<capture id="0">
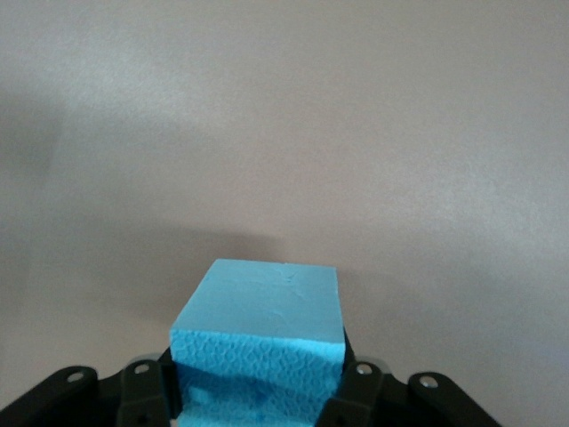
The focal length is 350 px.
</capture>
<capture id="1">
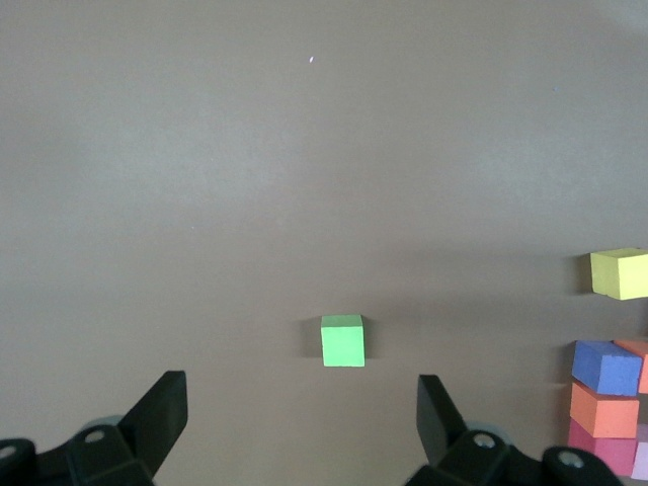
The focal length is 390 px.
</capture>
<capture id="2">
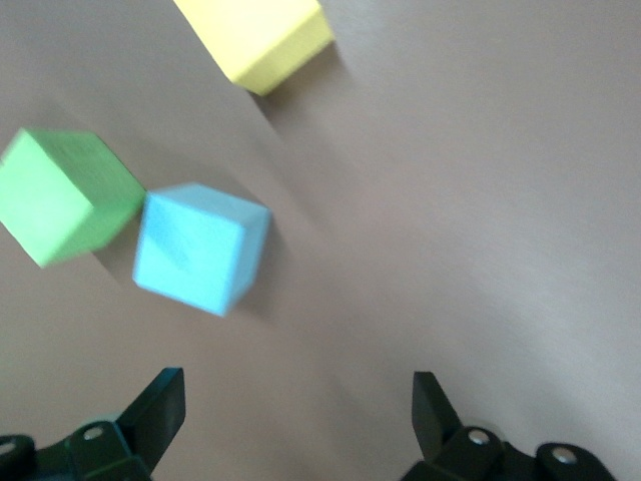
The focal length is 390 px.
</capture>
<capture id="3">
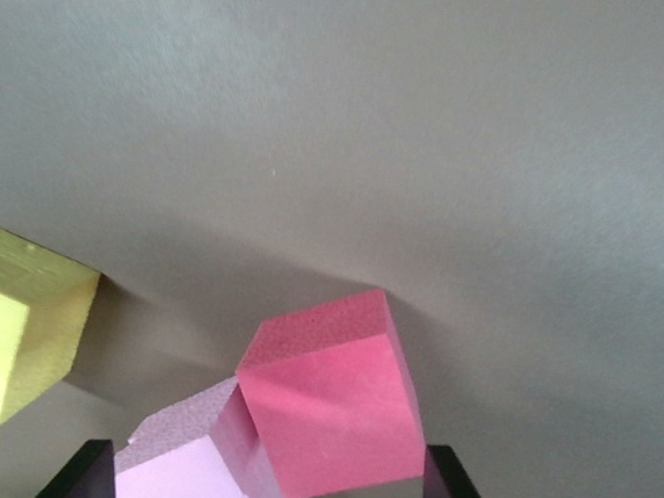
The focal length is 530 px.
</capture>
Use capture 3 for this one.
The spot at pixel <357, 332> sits 0.198 metres from the camera.
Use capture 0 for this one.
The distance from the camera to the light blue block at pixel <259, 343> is 0.112 metres.
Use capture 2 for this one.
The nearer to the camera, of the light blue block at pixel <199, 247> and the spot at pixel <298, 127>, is the light blue block at pixel <199, 247>.
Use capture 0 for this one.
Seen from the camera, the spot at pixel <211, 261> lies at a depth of 0.235 metres.
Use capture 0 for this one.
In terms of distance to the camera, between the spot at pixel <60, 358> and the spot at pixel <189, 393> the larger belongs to the spot at pixel <60, 358>.
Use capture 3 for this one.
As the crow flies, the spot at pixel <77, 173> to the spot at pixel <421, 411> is 0.202 metres.
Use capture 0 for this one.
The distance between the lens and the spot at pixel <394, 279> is 0.234 metres.
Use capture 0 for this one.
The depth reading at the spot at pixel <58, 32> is 0.217 metres.
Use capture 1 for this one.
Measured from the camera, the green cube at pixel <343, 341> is 0.560 metres away.
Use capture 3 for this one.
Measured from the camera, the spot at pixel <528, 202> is 0.235 metres away.
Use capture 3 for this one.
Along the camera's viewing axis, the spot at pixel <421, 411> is 0.257 metres out.
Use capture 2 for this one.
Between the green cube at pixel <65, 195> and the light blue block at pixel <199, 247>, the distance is 0.089 metres.
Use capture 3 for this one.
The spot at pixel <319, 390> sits 0.194 metres from the camera.
